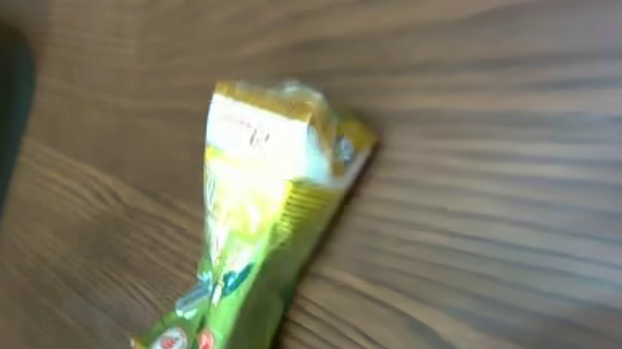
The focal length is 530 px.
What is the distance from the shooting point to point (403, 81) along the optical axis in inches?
8.29

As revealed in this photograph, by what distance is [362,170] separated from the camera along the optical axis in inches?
8.45

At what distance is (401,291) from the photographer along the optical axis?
7.86 inches

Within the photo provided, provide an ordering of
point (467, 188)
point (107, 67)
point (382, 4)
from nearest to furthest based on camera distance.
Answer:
point (467, 188) < point (382, 4) < point (107, 67)

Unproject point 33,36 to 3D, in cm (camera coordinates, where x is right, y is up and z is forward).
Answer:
(-20.6, 10.3, 37.0)

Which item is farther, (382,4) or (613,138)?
(382,4)

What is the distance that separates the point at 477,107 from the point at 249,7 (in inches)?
4.81

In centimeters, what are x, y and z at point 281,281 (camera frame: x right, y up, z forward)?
(-1.1, -4.0, 19.4)

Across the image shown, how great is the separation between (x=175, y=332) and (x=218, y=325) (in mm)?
33

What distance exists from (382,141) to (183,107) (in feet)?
0.380

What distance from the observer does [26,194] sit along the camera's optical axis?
352mm

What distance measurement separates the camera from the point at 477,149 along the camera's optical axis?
19.3 centimetres

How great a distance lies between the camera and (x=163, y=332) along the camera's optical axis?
0.671 ft

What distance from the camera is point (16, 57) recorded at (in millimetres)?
356

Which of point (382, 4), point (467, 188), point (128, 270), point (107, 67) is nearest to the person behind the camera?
point (467, 188)

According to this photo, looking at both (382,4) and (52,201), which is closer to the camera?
(382,4)

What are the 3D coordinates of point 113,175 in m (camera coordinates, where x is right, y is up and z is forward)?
(-0.117, 0.000, 0.300)

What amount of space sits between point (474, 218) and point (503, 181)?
16 millimetres

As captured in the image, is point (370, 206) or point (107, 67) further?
point (107, 67)

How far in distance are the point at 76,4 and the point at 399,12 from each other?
9.27 inches

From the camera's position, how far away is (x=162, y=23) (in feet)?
0.957

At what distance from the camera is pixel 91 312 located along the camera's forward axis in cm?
29.8
